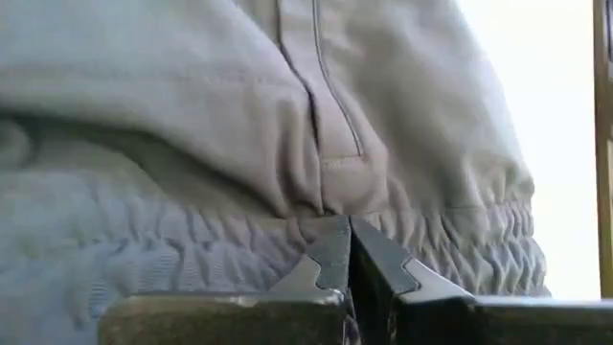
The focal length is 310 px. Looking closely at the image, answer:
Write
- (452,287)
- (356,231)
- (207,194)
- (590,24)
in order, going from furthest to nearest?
(590,24) → (207,194) → (356,231) → (452,287)

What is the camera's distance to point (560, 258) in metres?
0.209

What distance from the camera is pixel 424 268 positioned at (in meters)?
0.067

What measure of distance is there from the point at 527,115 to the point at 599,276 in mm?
131

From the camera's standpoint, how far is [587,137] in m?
0.259

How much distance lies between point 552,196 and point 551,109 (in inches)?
2.83

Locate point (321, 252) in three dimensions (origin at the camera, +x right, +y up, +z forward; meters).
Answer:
(0.003, -0.018, 0.074)

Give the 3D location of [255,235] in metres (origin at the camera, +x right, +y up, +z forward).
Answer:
(-0.019, -0.021, 0.111)

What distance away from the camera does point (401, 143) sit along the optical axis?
0.138 m

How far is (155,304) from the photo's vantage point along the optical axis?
0.114ft

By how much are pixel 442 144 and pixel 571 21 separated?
0.892 ft

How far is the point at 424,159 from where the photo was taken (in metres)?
0.138

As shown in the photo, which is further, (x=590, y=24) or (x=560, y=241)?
(x=590, y=24)

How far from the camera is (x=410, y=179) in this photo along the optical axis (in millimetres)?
138

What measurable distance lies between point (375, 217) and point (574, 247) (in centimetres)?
19.0

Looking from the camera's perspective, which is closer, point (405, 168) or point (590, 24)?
point (405, 168)

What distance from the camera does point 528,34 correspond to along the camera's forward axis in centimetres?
24.7

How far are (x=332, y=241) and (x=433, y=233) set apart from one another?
71 mm

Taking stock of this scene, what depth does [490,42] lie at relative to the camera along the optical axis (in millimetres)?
220

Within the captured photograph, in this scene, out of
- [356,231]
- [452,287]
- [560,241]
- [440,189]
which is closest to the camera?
[452,287]

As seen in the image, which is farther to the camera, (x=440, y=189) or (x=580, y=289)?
(x=580, y=289)

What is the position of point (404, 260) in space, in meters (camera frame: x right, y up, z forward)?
(0.022, -0.019, 0.071)

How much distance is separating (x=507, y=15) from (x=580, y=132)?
11.5 cm
